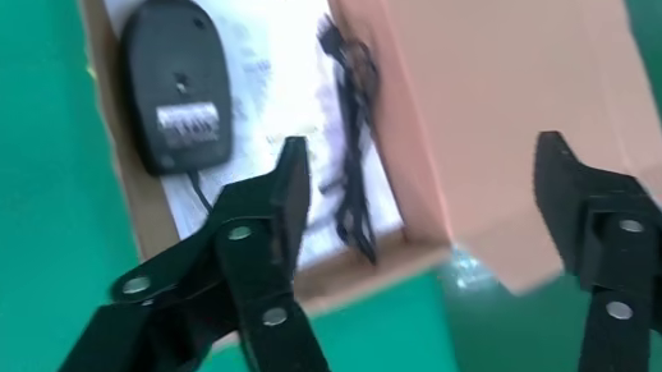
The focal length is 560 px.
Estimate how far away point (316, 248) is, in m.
0.370
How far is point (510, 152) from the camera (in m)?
0.410
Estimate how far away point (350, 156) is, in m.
0.388
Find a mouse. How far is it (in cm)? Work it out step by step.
Location: (177, 85)
Opposite edges: (125, 91), (228, 74)
Apparent size = √((228 - 125)² + (91 - 74)²) = 104 px
Actual size ≈ 5.9 cm
Distance = focal length × actual size / apparent size = 560 × 5.9 / 104 = 31.8 cm
